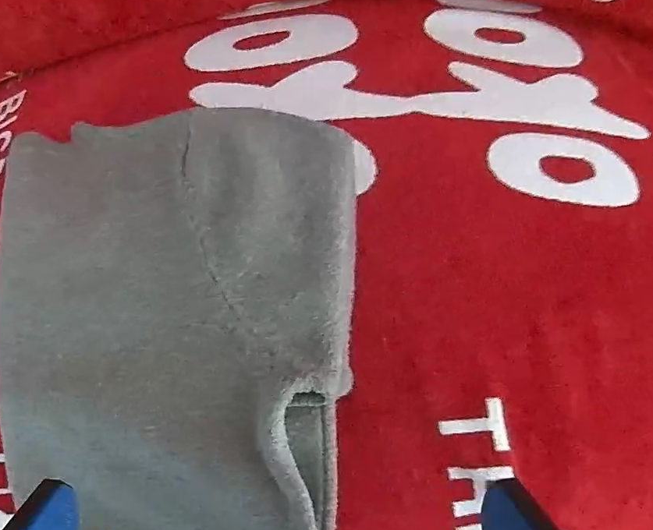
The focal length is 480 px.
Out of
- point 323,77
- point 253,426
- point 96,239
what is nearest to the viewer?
point 253,426

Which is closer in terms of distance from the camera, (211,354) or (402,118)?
(211,354)

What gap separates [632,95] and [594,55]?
0.05 meters

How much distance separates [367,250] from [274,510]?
0.16 metres

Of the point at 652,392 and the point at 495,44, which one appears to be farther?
the point at 495,44

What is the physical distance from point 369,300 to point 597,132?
0.23m

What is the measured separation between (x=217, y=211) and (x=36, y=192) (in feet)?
0.53

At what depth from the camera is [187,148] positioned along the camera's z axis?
281 mm

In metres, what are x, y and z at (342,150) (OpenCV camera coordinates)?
(0.010, -0.068, 0.278)

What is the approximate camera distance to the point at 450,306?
0.926 ft

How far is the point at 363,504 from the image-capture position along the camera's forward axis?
251 mm

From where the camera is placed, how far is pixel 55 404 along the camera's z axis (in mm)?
235

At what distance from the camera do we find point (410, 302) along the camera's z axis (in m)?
0.28

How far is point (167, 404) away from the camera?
229 mm

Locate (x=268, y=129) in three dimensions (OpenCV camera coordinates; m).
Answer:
(-0.033, -0.083, 0.282)

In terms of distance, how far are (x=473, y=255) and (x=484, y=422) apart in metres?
0.10

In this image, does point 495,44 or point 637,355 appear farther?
point 495,44

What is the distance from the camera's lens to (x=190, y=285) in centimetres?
24.9

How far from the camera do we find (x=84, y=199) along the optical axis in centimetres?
29.4

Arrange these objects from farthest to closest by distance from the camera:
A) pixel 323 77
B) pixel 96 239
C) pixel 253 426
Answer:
pixel 323 77, pixel 96 239, pixel 253 426

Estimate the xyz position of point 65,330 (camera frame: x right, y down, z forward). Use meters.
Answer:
(-0.151, 0.034, 0.249)

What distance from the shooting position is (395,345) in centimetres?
27.6

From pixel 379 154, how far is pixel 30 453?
298 millimetres
